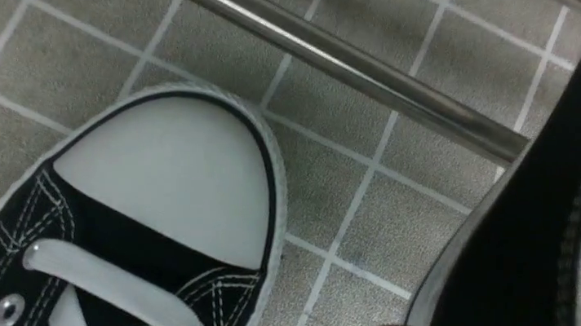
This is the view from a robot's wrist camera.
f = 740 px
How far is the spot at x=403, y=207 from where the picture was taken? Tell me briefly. 29.5cm or so.
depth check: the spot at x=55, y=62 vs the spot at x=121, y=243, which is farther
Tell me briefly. The spot at x=55, y=62, I'd say.
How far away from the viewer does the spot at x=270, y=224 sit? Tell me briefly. The camera is 22.7cm from the spot at x=270, y=224.
